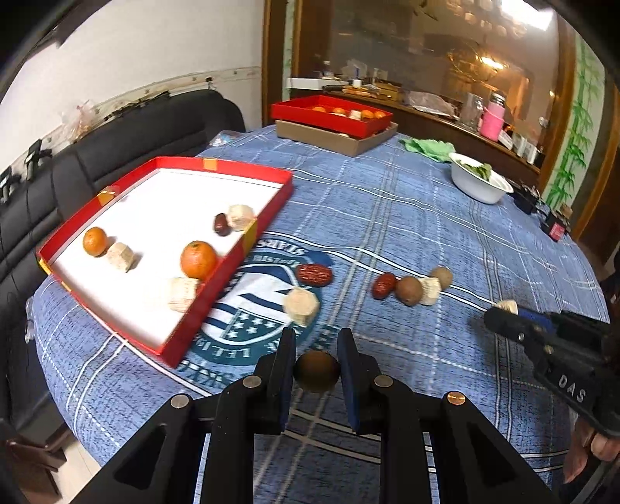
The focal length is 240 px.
The picture puts the green cloth near (427,149) at a depth of 493 millimetres.
Taking depth into account, the green cloth near (427,149) and the round brown fruit near (317,371) are 606 millimetres apart.
distance from the beige block near (300,306) to the spot at pixel (462,316) is roughly 149 millimetres
Between the red tray near (270,204) and the spot at pixel (462,316), the one lying at greater depth is the red tray near (270,204).
From the camera's viewpoint, the closer of the red date near (314,275) and the round brown fruit near (317,371) is the round brown fruit.
The segment joining the spot at pixel (352,309) and the red tray near (270,204) has a length of 140 millimetres.
In the depth comparison of the spot at pixel (291,238) and the spot at pixel (154,123), the closer one is the spot at pixel (291,238).
